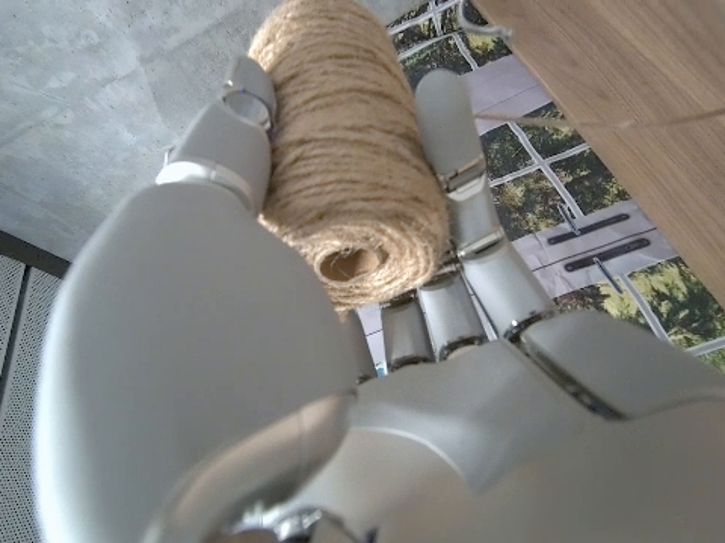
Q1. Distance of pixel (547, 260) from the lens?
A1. The camera is 21.1 inches from pixel (547, 260).

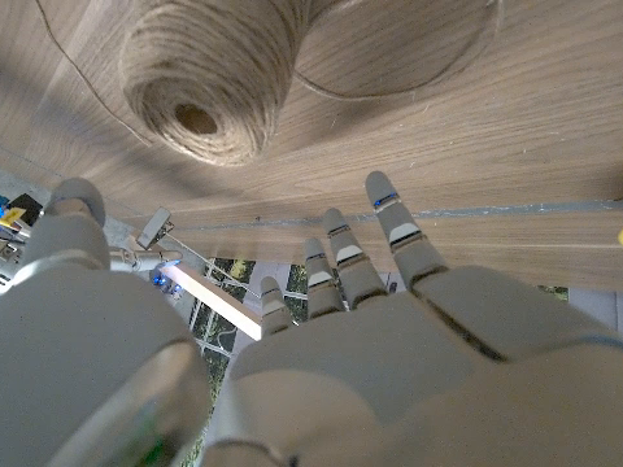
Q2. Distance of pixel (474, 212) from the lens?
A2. The camera is 14.1 inches from pixel (474, 212).

